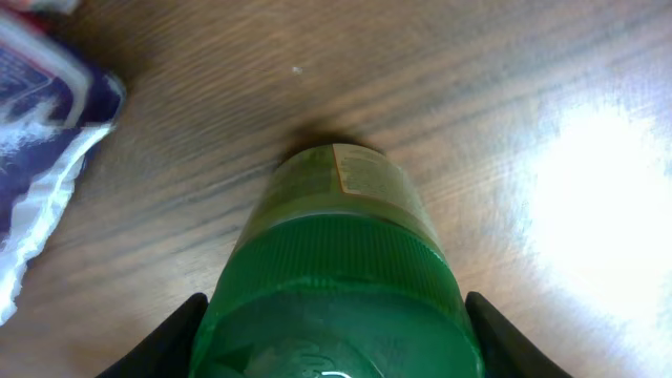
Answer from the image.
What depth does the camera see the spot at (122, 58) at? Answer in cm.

13 cm

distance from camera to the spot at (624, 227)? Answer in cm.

15 cm

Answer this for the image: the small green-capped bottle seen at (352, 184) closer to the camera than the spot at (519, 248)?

Yes

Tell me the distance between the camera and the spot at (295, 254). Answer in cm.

7 cm

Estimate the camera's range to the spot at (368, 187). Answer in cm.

9 cm

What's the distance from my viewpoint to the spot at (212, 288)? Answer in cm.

17 cm

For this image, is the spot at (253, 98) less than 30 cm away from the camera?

Yes

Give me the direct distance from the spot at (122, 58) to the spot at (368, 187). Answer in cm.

10 cm

